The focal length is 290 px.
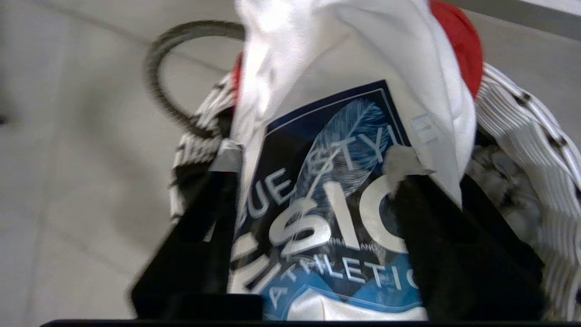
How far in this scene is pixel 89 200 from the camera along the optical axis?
0.839 metres

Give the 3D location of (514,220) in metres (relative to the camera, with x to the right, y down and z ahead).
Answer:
(0.197, 0.049, 0.255)

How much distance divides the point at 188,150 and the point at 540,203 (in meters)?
0.322

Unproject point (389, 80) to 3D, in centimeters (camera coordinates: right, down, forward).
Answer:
(4.7, -4.0, 13.9)

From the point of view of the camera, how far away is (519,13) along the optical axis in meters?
0.439

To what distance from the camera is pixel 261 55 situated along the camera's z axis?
22.1 centimetres

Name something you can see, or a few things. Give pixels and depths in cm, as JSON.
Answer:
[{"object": "T-shirt", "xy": [345, 59], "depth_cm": 14.0}, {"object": "red cloth", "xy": [453, 45], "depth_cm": 17.7}]

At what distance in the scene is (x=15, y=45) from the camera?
81.9cm

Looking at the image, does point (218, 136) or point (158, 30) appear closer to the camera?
point (218, 136)

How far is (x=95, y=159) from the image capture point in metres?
0.808

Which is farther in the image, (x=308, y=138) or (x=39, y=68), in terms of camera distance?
(x=39, y=68)

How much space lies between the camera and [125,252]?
831mm

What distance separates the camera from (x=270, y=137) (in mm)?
132

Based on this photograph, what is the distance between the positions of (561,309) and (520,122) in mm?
140

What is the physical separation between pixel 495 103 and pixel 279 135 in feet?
0.591

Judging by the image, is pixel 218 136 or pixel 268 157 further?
pixel 218 136

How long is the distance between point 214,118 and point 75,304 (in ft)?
3.286

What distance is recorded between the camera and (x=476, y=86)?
0.625 ft
